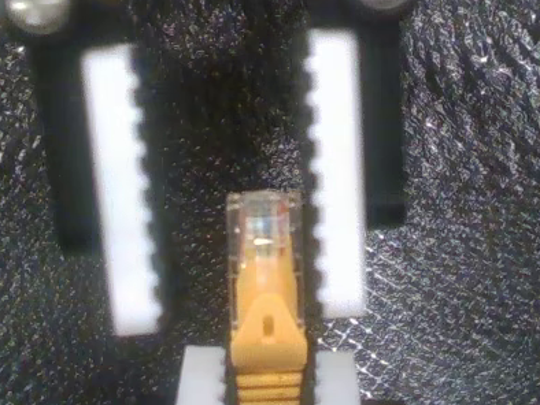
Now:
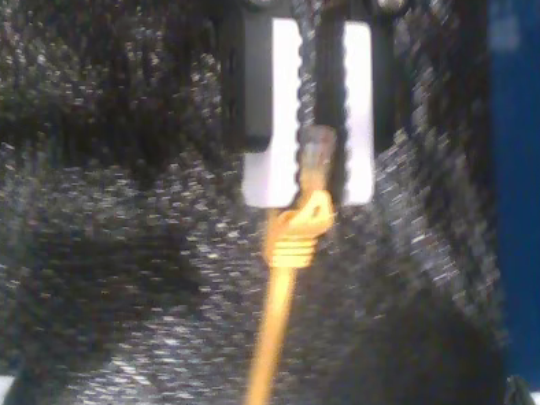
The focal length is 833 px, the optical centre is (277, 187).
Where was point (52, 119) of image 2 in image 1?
[178, 78]
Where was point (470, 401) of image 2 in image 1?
out of view
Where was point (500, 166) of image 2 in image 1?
out of view
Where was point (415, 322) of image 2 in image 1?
out of view
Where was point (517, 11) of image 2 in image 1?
out of view
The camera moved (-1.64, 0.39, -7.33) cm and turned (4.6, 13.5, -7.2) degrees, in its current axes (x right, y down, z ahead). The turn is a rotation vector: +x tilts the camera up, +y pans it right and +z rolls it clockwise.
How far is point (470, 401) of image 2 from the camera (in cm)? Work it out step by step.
In image 1: out of view, so can't triangulate
Depth ≈ 53.3 cm
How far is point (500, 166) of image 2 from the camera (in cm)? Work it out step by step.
In image 1: out of view, so can't triangulate
Depth ≈ 60.6 cm
